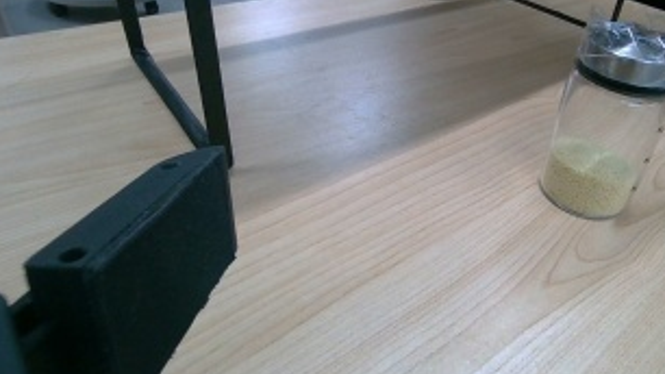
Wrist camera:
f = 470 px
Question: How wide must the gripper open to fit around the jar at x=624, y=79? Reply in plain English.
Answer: The width across the jar at x=624, y=79 works out to 2.5 inches.

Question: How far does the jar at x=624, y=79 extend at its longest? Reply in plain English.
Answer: At full length, the jar at x=624, y=79 measures close to 5.2 inches.

